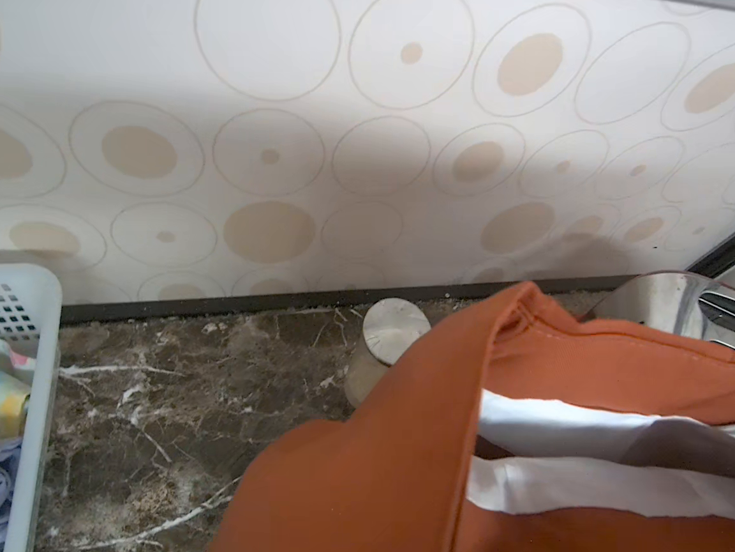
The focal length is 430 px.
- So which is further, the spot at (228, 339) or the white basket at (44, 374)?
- As for the spot at (228, 339) and the white basket at (44, 374), the farther away is the spot at (228, 339).
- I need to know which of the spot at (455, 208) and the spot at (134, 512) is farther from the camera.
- From the camera's viewpoint, the farther of the spot at (455, 208) and the spot at (134, 512) is the spot at (455, 208).
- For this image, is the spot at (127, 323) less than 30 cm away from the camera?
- no
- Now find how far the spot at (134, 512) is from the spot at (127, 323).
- The spot at (134, 512) lies at a distance from the spot at (127, 323) of about 19.9 cm.
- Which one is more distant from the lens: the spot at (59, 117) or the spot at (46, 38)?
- Comparing the spot at (59, 117) with the spot at (46, 38), the object at greater depth is the spot at (59, 117).
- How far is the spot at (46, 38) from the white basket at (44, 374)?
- The Euclidean distance from the spot at (46, 38) to the white basket at (44, 374) measures 25.0 cm.
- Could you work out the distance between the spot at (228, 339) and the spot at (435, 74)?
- The spot at (228, 339) and the spot at (435, 74) are 36.8 cm apart.
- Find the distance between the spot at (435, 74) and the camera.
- Looking through the camera, the spot at (435, 74) is about 37.6 cm away.
